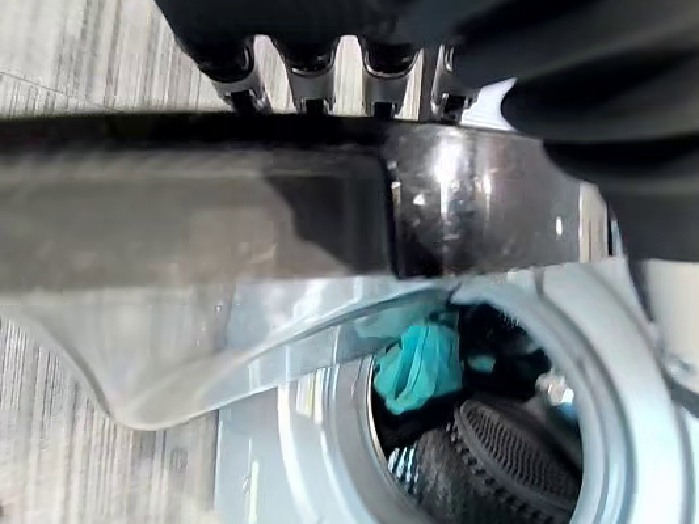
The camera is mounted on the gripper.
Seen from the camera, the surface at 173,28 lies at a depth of 8.6cm.
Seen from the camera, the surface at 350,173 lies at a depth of 9.6cm.
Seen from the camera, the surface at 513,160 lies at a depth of 11.0cm.
